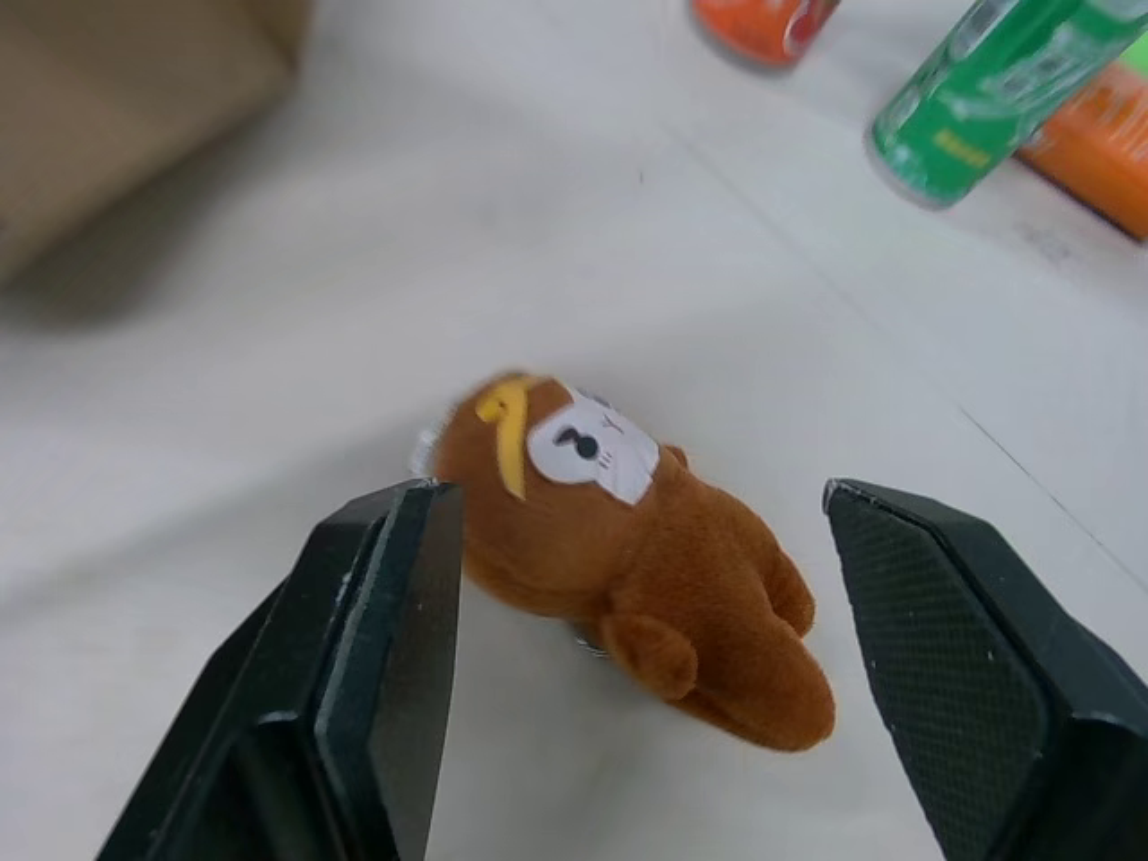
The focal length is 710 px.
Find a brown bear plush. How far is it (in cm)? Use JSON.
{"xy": [628, 547], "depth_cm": 15.3}
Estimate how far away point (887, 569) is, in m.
0.087
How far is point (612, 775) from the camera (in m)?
0.159
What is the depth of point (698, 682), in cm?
15.0
